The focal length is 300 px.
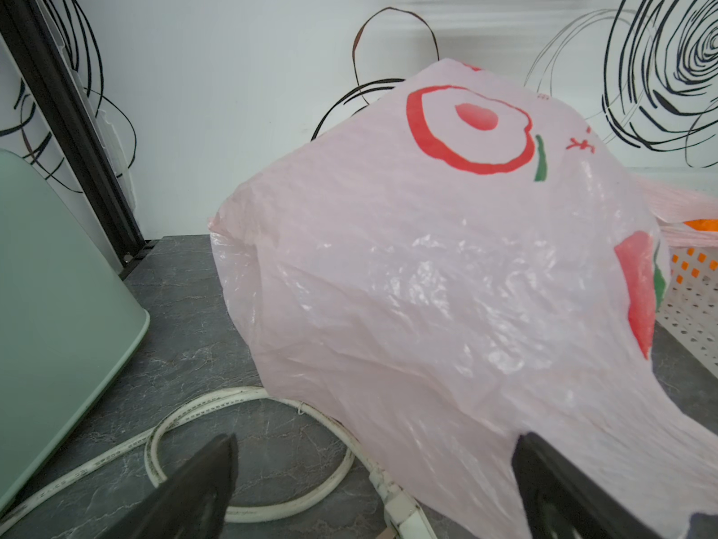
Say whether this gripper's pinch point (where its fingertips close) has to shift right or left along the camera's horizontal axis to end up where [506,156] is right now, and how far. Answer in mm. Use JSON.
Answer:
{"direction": "right", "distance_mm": 59}

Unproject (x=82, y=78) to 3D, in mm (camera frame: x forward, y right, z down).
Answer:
(407, -352, -228)

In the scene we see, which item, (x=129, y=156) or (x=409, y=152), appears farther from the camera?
(x=129, y=156)

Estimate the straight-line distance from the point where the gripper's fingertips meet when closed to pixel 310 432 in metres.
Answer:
0.144

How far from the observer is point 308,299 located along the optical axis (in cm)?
11.0

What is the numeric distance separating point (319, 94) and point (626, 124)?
0.499m

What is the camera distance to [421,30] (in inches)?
15.83

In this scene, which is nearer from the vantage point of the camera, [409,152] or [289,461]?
[409,152]

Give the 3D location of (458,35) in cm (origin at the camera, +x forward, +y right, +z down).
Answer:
(40.7, 13.6, -29.8)

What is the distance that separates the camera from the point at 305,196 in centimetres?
12.5

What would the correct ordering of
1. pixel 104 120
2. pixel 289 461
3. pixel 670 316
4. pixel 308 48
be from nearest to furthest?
pixel 289 461 → pixel 670 316 → pixel 308 48 → pixel 104 120

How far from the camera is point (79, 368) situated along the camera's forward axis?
0.218 meters

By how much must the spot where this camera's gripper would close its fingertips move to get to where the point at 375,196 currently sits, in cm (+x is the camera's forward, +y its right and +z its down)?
(2.5, 0.2, -7.9)

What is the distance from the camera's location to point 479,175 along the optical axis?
121mm

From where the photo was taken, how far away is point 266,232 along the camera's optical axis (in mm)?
122

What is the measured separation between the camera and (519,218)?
11.3cm

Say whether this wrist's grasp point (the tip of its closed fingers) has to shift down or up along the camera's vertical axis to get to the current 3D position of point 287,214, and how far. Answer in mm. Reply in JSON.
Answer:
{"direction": "up", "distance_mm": 72}

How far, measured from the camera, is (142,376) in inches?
10.45

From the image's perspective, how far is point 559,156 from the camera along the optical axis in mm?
133

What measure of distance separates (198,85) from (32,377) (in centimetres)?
37.2

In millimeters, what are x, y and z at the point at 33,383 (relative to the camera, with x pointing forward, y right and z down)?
(192, -197, 65)

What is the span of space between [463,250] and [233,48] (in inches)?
17.45

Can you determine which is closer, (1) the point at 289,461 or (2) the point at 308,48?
(1) the point at 289,461

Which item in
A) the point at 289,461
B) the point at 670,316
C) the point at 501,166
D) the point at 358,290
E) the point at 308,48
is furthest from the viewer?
the point at 308,48

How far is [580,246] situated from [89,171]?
21.24 inches

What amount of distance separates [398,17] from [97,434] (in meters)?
0.511
